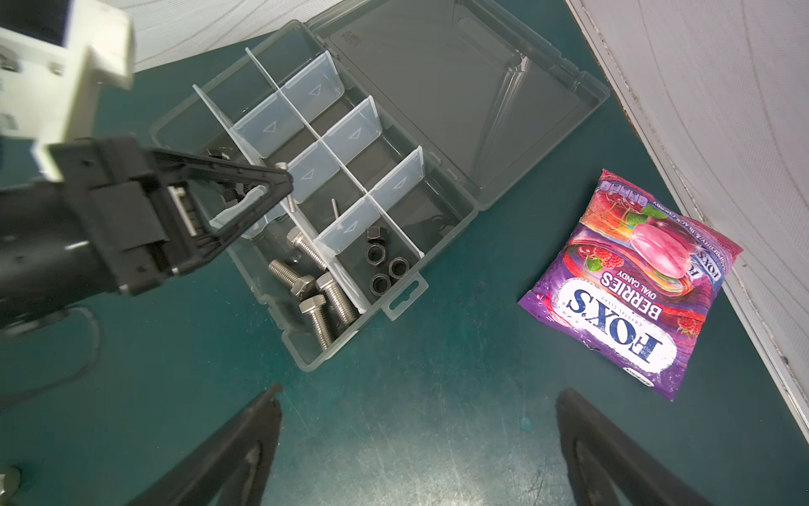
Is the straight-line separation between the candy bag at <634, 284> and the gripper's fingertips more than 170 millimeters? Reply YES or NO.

YES

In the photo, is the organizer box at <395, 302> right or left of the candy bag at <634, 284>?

Left

